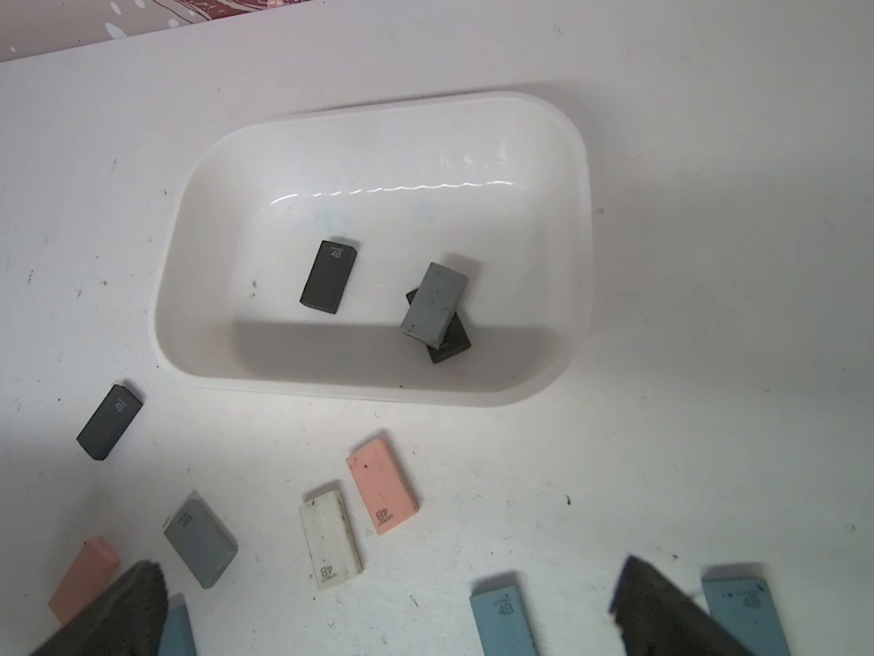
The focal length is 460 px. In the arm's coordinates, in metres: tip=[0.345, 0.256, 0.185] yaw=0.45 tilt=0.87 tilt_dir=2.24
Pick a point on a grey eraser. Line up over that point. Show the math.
Grey eraser: at (433, 305)
Spot straight below the gripper: (471, 544)
Gap right in the picture ≈ -0.012 m
Gap up in the picture ≈ 0.121 m
Picture right, in the arm's axes = (cos(yaw), sin(yaw)) = (cos(0.45), sin(0.45)) = (0.900, 0.435)
Picture up, in the arm's axes = (-sin(yaw), cos(yaw)) = (-0.435, 0.900)
Move = gap right * picture right + gap up * picture up = -0.012 * (0.900, 0.435) + 0.121 * (-0.435, 0.900) = (-0.063, 0.104) m
New position = tip + move = (0.345, 0.256) + (-0.063, 0.104) = (0.282, 0.360) m
Length of the move = sqrt((-0.063)^2 + 0.104^2) = 0.122 m
Already lined up (within 0.02 m)? 0.122 >= 0.02, so no
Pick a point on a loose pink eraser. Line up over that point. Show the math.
Loose pink eraser: at (383, 484)
Spot straight below the gripper: (471, 544)
Gap right in the picture ≈ -0.046 m
Gap up in the picture ≈ 0.028 m
Picture right, in the arm's axes = (cos(yaw), sin(yaw)) = (cos(0.45), sin(0.45)) = (0.900, 0.435)
Picture up, in the arm's axes = (-sin(yaw), cos(yaw)) = (-0.435, 0.900)
Move = gap right * picture right + gap up * picture up = -0.046 * (0.900, 0.435) + 0.028 * (-0.435, 0.900) = (-0.054, 0.005) m
New position = tip + move = (0.345, 0.256) + (-0.054, 0.005) = (0.291, 0.261) m
Length of the move = sqrt((-0.054)^2 + 0.005^2) = 0.054 m
Already lined up (within 0.02 m)? 0.054 >= 0.02, so no
